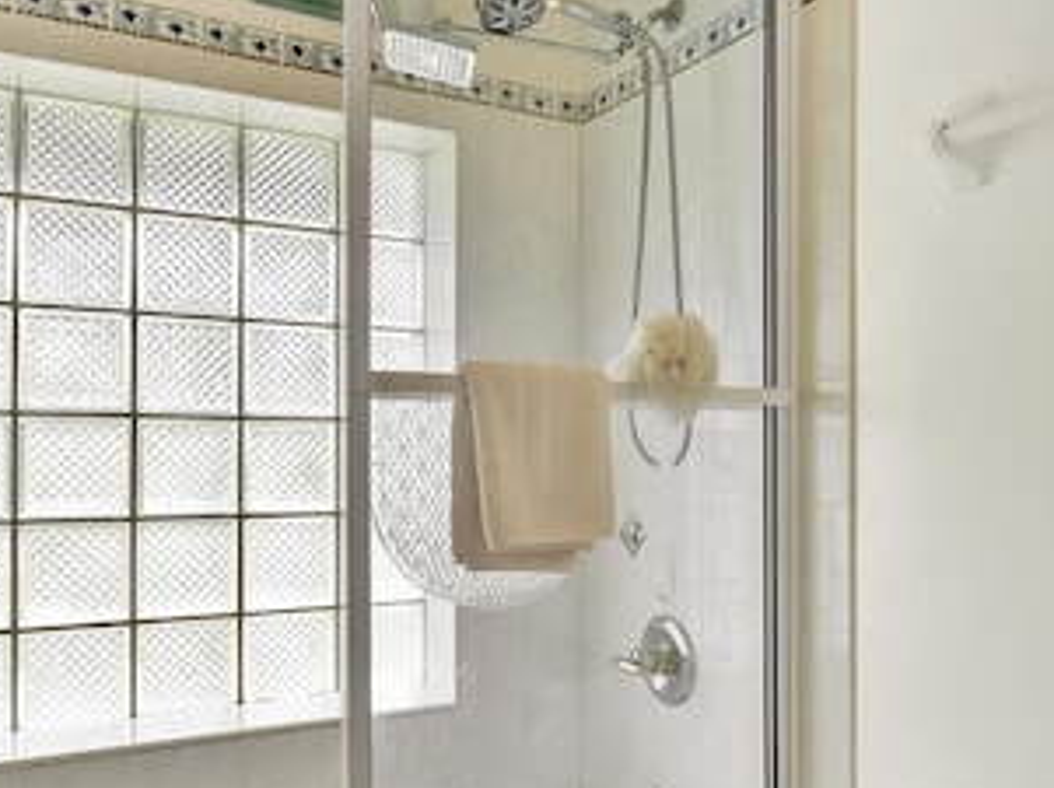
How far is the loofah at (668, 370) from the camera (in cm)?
146.9
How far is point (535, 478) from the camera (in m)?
1.33
